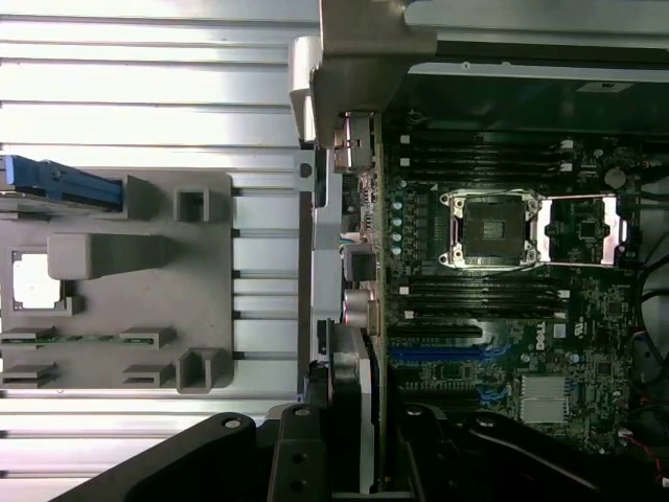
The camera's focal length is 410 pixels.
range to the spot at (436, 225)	37.9 cm
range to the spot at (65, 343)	37.3 cm
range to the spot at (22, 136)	38.9 cm
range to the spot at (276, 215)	39.5 cm
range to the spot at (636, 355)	39.0 cm
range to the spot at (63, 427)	39.9 cm
